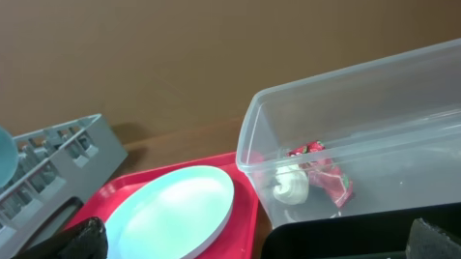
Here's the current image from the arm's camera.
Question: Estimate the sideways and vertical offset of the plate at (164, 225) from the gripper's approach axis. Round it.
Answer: Left 12 cm, then down 22 cm.

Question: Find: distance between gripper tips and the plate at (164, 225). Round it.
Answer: Roughly 35 cm.

